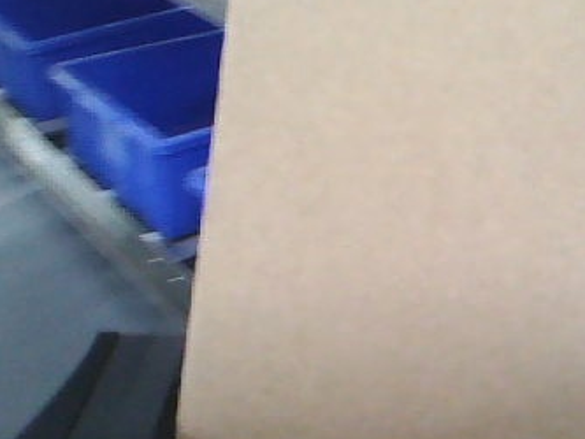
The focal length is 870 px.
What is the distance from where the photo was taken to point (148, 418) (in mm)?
88

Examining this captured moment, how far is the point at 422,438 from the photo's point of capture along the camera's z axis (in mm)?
88

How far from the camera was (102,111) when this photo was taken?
50.95 inches

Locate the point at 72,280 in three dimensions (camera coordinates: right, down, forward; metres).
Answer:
(-0.419, 0.114, 1.757)

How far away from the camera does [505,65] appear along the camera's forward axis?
9.0 centimetres

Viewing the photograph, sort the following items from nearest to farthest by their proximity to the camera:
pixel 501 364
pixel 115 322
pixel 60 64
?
pixel 501 364 → pixel 60 64 → pixel 115 322

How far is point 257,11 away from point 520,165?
0.109 feet

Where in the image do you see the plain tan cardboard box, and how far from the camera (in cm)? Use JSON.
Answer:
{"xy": [427, 160], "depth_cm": 9.1}

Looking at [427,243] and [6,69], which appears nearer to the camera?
[427,243]

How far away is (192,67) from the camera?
4.939ft

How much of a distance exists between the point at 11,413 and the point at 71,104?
0.517 m

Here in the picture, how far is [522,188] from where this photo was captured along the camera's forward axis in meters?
0.089

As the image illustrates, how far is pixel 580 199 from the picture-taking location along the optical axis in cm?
8.8

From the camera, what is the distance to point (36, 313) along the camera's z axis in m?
1.696

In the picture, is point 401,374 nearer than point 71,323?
Yes

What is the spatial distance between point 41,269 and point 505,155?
178.5 centimetres

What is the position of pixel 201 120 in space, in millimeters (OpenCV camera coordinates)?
(-157, -173, 1519)

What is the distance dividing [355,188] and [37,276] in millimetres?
1761
